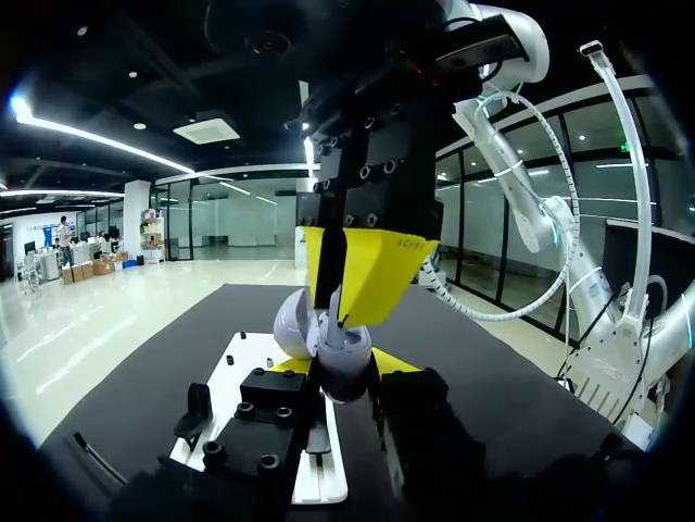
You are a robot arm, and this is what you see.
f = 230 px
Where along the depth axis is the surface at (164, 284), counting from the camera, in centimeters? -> 272.2 cm
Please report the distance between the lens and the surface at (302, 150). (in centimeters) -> 442.4 cm
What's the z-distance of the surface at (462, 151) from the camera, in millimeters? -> 3163 mm
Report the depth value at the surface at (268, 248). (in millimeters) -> 4912 mm
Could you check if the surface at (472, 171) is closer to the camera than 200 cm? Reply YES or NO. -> NO
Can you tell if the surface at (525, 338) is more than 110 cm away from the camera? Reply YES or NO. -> YES
